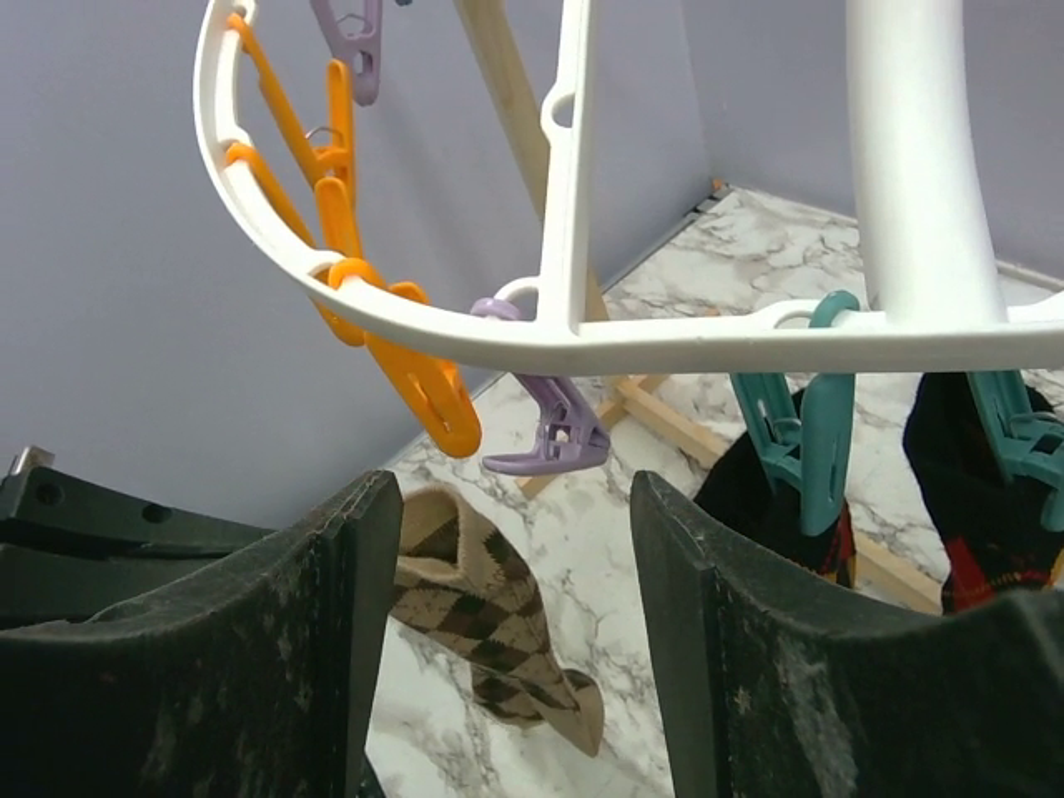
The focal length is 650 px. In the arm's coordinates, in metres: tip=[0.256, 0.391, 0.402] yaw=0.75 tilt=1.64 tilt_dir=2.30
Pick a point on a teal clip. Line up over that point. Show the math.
Teal clip: at (803, 453)
Going straight down, the gripper lands: below the picture
Error right in the picture ≈ 0.067 m
Error up in the picture ≈ 0.012 m
Picture right, in the arm's axes = (cos(yaw), sin(yaw)) = (cos(0.75), sin(0.75)) = (0.732, 0.682)
Picture up, in the arm's axes = (-sin(yaw), cos(yaw)) = (-0.682, 0.732)
Move = error right * picture right + error up * picture up = 0.067 * (0.732, 0.682) + 0.012 * (-0.682, 0.732) = (0.041, 0.054) m
Goal = tip + move = (0.256, 0.391) + (0.041, 0.054) = (0.297, 0.445) m
Distance to move = sqrt(0.041^2 + 0.054^2) = 0.068 m
Already lined up (within 0.02 m)? 0.068 >= 0.02, so no
